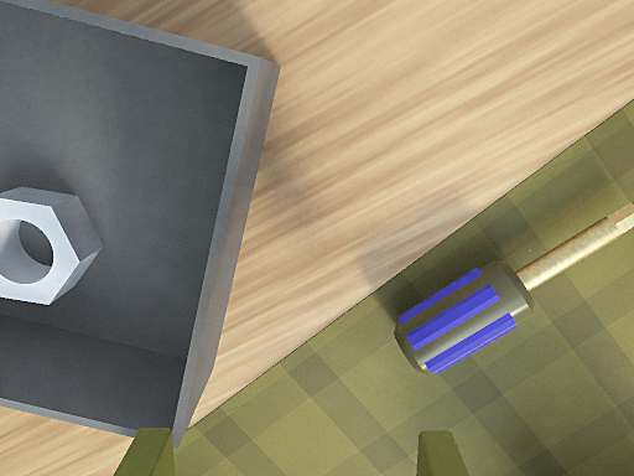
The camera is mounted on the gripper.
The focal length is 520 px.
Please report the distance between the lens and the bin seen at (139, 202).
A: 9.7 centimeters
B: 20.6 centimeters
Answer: B
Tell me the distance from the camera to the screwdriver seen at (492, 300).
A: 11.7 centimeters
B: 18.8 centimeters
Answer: B
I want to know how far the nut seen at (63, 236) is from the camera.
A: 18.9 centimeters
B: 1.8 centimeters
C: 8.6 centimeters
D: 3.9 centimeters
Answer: A
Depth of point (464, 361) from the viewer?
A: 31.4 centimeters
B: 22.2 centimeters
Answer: B
